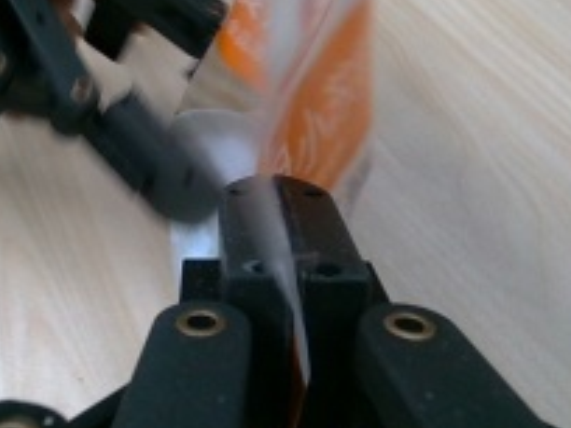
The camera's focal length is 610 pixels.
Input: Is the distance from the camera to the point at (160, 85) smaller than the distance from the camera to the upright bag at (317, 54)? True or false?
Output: false
